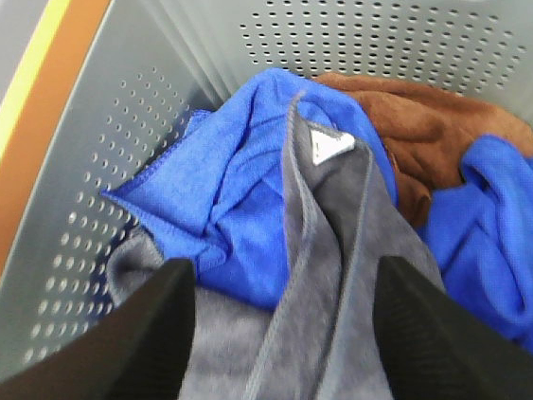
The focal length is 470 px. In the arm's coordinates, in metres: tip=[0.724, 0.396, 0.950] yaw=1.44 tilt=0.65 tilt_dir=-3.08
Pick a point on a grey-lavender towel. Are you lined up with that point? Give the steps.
Grey-lavender towel: pixel (322, 274)
Spot straight below the gripper: (308, 294)
Error right in the image ≈ 0.007 m
Error up in the image ≈ 0.009 m
Image right, in the arm's axes = (cos(yaw), sin(yaw)) = (cos(1.44), sin(1.44)) = (0.130, 0.991)
Image up, in the arm's axes = (-sin(yaw), cos(yaw)) = (-0.991, 0.130)
Move = error right × image right + error up × image up = 0.007 × (0.130, 0.991) + 0.009 × (-0.991, 0.130) = (-0.008, 0.008) m
New position = tip + move = (0.724, 0.396) + (-0.008, 0.008) = (0.716, 0.404) m
Distance to move = √((-0.008)² + 0.008²) = 0.011 m
Lined up (within 0.02 m)? 0.011 < 0.02, so yes
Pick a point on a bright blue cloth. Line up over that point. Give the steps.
Bright blue cloth: pixel (238, 178)
Spot straight below the gripper: (308, 294)
Error right in the image ≈ -0.044 m
Error up in the image ≈ 0.066 m
Image right, in the arm's axes = (cos(yaw), sin(yaw)) = (cos(1.44), sin(1.44)) = (0.130, 0.991)
Image up, in the arm's axes = (-sin(yaw), cos(yaw)) = (-0.991, 0.130)
Move = error right × image right + error up × image up = -0.044 × (0.130, 0.991) + 0.066 × (-0.991, 0.130) = (-0.071, -0.035) m
New position = tip + move = (0.724, 0.396) + (-0.071, -0.035) = (0.653, 0.361) m
Distance to move = √((-0.071)² + (-0.035)²) = 0.079 m
Already lined up (within 0.02 m)? 0.079 ≥ 0.02, so no
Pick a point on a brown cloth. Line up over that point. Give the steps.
Brown cloth: pixel (426, 132)
Spot straight below the gripper: (308, 294)
Error right in the image ≈ 0.075 m
Error up in the image ≈ 0.107 m
Image right, in the arm's axes = (cos(yaw), sin(yaw)) = (cos(1.44), sin(1.44)) = (0.130, 0.991)
Image up, in the arm's axes = (-sin(yaw), cos(yaw)) = (-0.991, 0.130)
Move = error right × image right + error up × image up = 0.075 × (0.130, 0.991) + 0.107 × (-0.991, 0.130) = (-0.096, 0.088) m
New position = tip + move = (0.724, 0.396) + (-0.096, 0.088) = (0.628, 0.484) m
Distance to move = √((-0.096)² + 0.088²) = 0.130 m
Already lined up (within 0.02 m)? 0.130 ≥ 0.02, so no
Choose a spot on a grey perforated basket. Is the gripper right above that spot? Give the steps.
Grey perforated basket: pixel (171, 46)
Spot straight below the gripper: (308, 294)
Error right in the image ≈ -0.081 m
Error up in the image ≈ 0.142 m
Image right, in the arm's axes = (cos(yaw), sin(yaw)) = (cos(1.44), sin(1.44)) = (0.130, 0.991)
Image up, in the arm's axes = (-sin(yaw), cos(yaw)) = (-0.991, 0.130)
Move = error right × image right + error up × image up = -0.081 × (0.130, 0.991) + 0.142 × (-0.991, 0.130) = (-0.151, -0.062) m
New position = tip + move = (0.724, 0.396) + (-0.151, -0.062) = (0.573, 0.334) m
Distance to move = √((-0.151)² + (-0.062)²) = 0.163 m
Lined up (within 0.02 m)? 0.163 ≥ 0.02, so no
